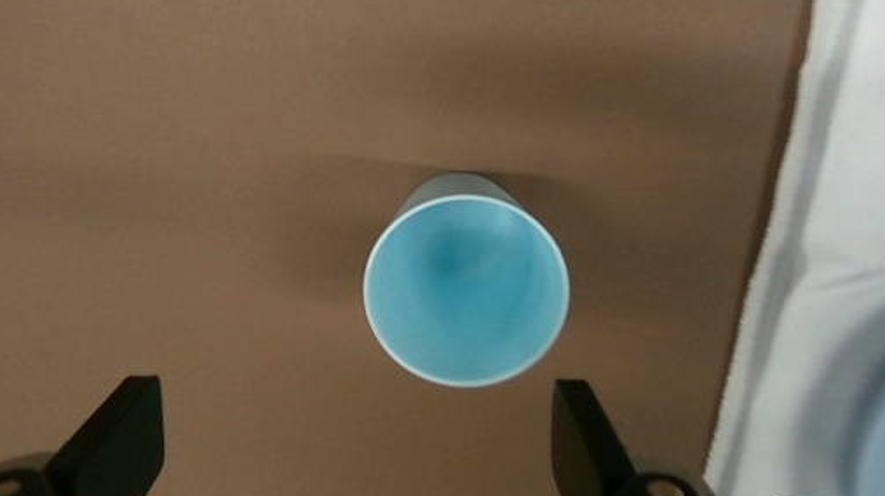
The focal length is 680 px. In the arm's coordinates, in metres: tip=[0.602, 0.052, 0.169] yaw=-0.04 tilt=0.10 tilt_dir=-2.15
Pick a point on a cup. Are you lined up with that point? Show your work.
Cup: at (466, 279)
Where the gripper would land: (388, 268)
Offset right in the picture ≈ 0.034 m
Offset up in the picture ≈ -0.023 m
Picture right, in the arm's axes = (cos(yaw), sin(yaw)) = (cos(-0.04), sin(-0.04)) = (0.999, -0.040)
Picture up, in the arm's axes = (-sin(yaw), cos(yaw)) = (0.040, 0.999)
Move = offset right · picture right + offset up · picture up = 0.034 · (0.999, -0.040) + (-0.023) · (0.040, 0.999) = (0.033, -0.024) m
Goal = tip + move = (0.602, 0.052) + (0.033, -0.024) = (0.635, 0.028) m
Distance to move = √(0.033² + (-0.024)²) = 0.041 m
Lined up (within 0.02 m)? 0.041 ≥ 0.02, so no
